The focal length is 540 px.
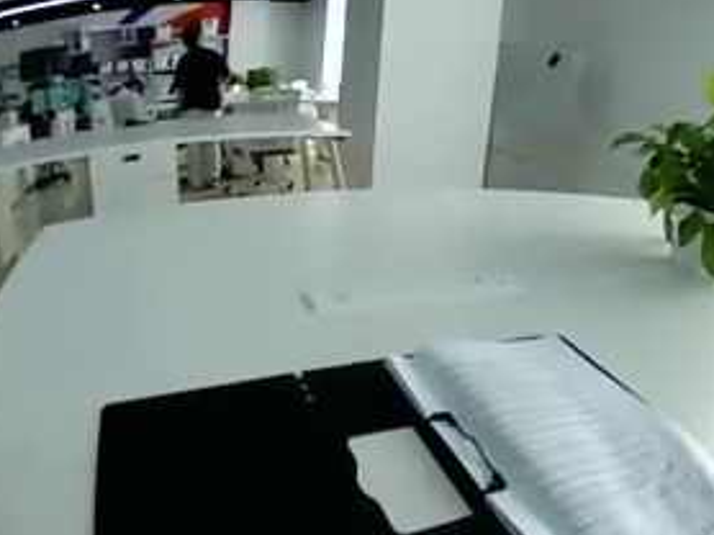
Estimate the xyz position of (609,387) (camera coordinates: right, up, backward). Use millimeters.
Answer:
(249, -109, -480)

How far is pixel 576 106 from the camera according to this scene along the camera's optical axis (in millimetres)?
3178

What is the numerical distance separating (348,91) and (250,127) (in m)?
0.775

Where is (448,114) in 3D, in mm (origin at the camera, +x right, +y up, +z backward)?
(510, 911, -3060)

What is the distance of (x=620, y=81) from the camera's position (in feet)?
9.341

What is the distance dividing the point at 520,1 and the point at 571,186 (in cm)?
154.5

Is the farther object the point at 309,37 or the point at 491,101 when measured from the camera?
the point at 309,37

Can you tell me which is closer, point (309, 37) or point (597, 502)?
point (597, 502)

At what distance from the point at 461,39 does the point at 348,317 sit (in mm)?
2744

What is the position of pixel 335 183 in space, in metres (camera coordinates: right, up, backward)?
(-0.147, 0.556, -3.553)

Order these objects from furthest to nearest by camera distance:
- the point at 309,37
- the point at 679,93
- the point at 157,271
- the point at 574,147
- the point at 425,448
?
1. the point at 309,37
2. the point at 574,147
3. the point at 679,93
4. the point at 157,271
5. the point at 425,448

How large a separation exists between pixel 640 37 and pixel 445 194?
2.341 metres

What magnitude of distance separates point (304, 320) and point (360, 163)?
2.601m

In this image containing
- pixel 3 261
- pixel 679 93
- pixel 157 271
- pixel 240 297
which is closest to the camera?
pixel 240 297

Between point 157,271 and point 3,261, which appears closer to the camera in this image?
point 157,271

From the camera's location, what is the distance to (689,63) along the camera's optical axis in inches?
93.92

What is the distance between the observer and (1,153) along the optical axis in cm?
261.0

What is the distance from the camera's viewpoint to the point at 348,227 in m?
0.954

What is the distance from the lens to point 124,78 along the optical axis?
14.979 feet

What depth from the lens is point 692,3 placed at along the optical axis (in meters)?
2.311

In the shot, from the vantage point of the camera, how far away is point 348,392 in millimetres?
469

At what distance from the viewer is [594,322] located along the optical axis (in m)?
0.635

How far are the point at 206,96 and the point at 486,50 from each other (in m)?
2.445
